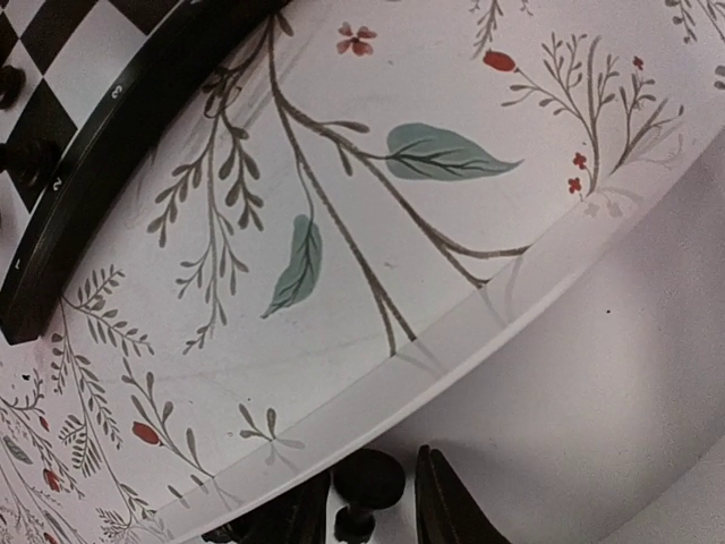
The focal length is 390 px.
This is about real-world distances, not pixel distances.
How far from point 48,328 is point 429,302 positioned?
13.2 centimetres

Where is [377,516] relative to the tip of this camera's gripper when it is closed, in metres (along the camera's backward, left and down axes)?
(-0.004, -0.003, 0.020)

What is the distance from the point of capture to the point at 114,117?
0.08 m

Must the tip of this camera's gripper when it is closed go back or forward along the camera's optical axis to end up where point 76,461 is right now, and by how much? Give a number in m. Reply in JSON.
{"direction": "forward", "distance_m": 0.018}

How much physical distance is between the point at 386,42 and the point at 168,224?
77mm

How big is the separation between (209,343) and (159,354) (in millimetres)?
19

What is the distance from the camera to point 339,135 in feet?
0.30

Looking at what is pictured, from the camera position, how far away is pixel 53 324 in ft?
0.35

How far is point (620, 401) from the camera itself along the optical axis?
0.286ft

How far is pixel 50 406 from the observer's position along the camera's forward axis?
110 millimetres

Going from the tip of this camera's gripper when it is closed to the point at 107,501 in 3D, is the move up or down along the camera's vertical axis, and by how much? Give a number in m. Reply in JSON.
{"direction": "down", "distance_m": 0.040}

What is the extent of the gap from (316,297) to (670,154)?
0.11 m

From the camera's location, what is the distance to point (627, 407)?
8.7 cm

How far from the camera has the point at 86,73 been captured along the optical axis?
0.08 m

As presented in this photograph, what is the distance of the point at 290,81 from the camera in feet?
0.30

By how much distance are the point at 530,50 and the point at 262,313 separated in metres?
0.10

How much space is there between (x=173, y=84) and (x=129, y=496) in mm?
141

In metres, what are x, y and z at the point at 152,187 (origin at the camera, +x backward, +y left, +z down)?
(-0.098, 0.060, -0.023)

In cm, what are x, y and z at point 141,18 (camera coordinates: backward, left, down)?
(-7.8, 6.1, -6.8)

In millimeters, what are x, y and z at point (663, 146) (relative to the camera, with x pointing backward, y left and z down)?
(-82, -84, -34)

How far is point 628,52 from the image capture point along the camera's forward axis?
0.08 meters

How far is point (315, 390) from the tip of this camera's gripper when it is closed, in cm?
2.5
